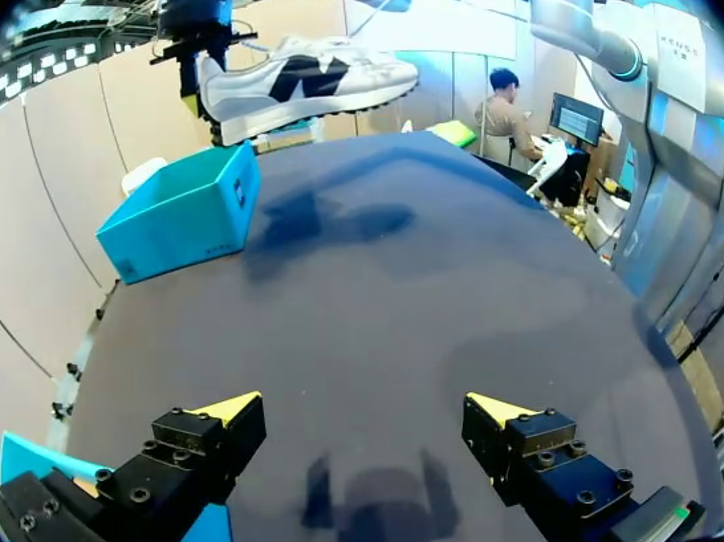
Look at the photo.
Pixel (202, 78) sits 22.9 cm from the camera.
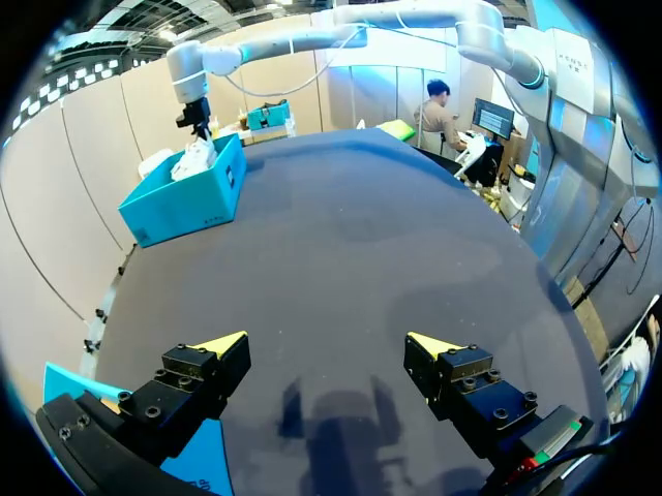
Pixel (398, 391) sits 21.0 cm from the camera.
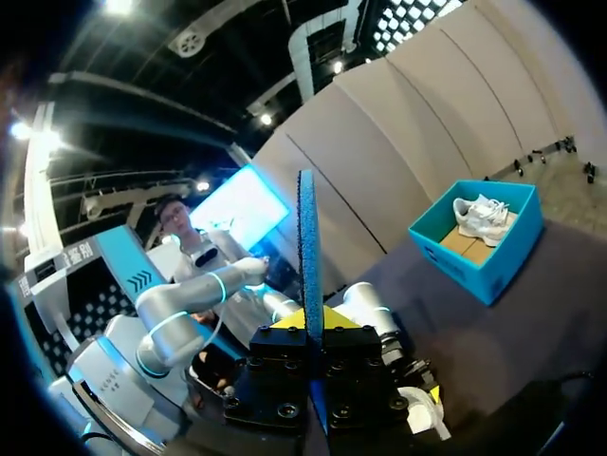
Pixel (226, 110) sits 419.1 cm from the camera.
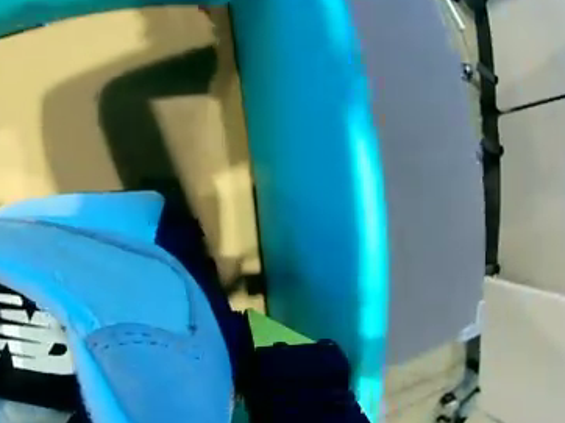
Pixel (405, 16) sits 26.6 cm from the camera.
